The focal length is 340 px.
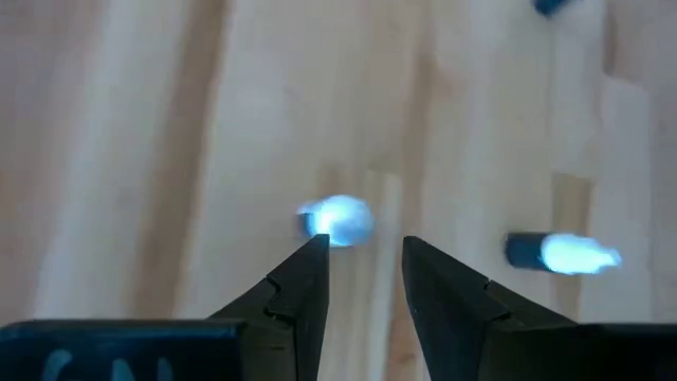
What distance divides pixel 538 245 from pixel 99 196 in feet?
0.611

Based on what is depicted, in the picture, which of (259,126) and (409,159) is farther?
(409,159)

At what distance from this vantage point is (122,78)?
5.13 inches

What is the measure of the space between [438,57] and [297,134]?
8.8cm

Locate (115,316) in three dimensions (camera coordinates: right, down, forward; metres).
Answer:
(-0.081, 0.044, 0.122)

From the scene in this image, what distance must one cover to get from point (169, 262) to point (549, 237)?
6.45 inches

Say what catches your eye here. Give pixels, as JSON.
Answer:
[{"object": "white-capped bottle", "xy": [336, 221]}]

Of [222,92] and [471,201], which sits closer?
[222,92]

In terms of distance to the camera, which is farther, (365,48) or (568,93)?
(568,93)

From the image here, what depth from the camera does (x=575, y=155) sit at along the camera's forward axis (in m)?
0.203

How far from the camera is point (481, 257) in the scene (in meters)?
0.174

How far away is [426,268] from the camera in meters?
0.086

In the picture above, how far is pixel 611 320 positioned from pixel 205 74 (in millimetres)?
254

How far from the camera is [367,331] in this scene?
0.496 feet

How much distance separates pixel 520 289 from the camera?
0.180 meters

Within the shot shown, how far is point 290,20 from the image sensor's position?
15.4 centimetres

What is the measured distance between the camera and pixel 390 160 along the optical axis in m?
0.163

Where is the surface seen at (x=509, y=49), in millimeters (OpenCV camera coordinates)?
(97, -83, 195)
